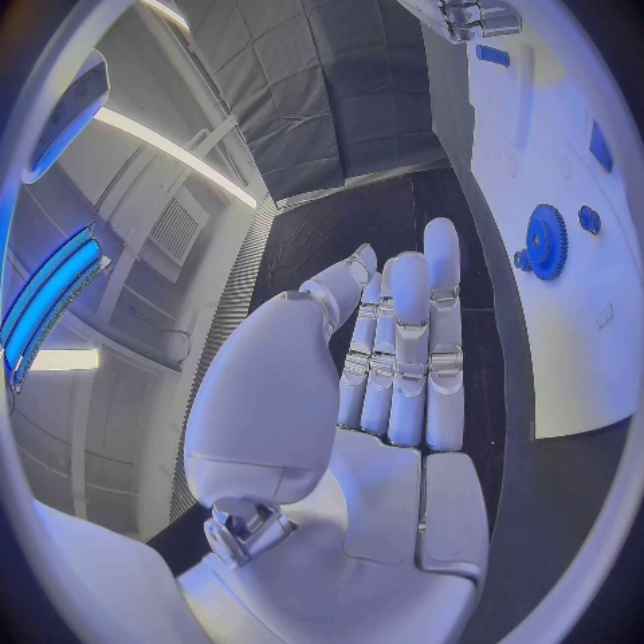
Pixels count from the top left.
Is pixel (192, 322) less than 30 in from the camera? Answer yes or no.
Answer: no
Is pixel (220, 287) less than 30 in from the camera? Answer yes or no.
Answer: no
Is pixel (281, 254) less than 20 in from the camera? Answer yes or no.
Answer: no
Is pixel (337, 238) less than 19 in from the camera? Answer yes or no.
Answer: no
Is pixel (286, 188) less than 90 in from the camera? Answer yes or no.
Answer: yes
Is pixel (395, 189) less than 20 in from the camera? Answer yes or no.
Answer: no
